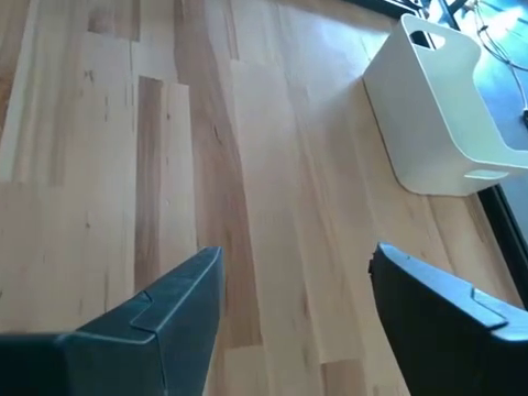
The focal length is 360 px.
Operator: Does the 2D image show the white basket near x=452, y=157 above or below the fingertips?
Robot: above
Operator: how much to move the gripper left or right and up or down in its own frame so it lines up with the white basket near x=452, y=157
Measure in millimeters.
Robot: right 165 millimeters and down 26 millimeters
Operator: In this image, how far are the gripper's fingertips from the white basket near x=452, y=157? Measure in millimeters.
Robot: 288 millimeters
